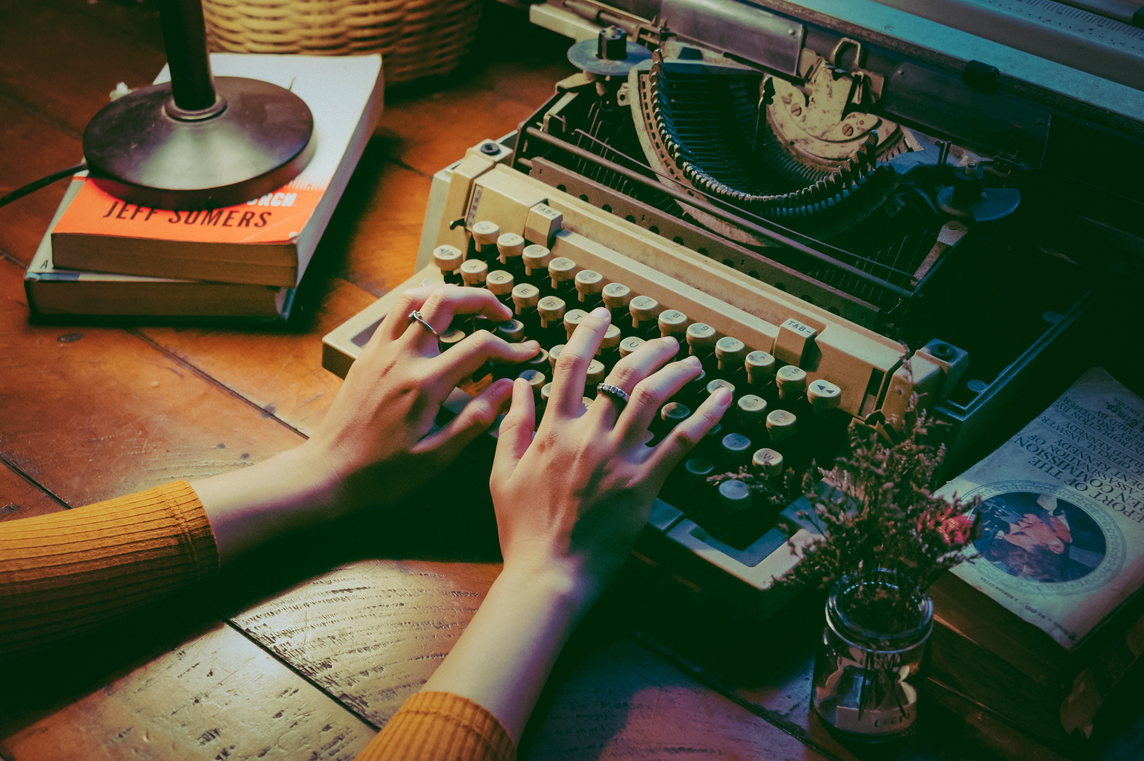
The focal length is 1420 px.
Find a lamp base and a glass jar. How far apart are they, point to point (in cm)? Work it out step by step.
Lamp base: at (200, 145), depth ~ 101.2 cm
Glass jar: at (872, 656), depth ~ 70.9 cm
Difference in the image plane ~ 51.4 cm
Depth difference = 101.2 - 70.9 = 30.3 cm
Total distance = sqrt(difference in the image plane**2 + depth difference**2) = sqrt(51.4**2 + 30.3**2) = 59.7 cm
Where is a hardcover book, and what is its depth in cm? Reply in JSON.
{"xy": [253, 222], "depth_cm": 98.6}
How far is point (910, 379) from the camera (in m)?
0.794
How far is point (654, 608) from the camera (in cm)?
81.6
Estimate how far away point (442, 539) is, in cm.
85.1
